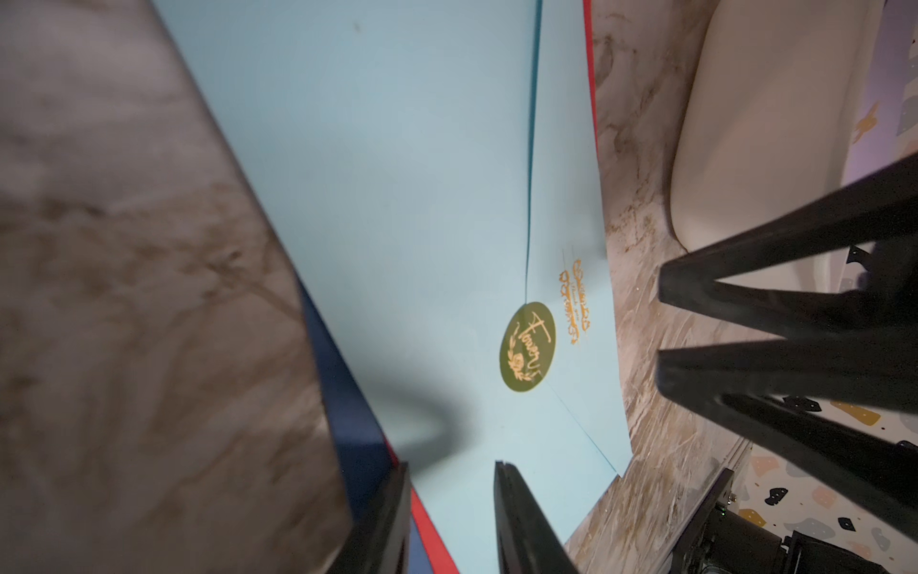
Where is the light blue envelope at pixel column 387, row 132 relative to my fingertips, in my own frame? No need to be exact.
Should be 2 cm to the left, 9 cm up and 2 cm forward.
Where is the green seal relative to my fingertips, in my own frame? No need to be exact.
Should be 3 cm to the right, 2 cm up and 4 cm forward.
